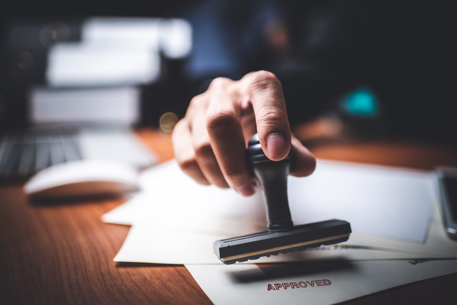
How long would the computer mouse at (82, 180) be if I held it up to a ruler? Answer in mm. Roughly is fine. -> about 105 mm
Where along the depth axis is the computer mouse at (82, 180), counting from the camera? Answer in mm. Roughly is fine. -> about 327 mm
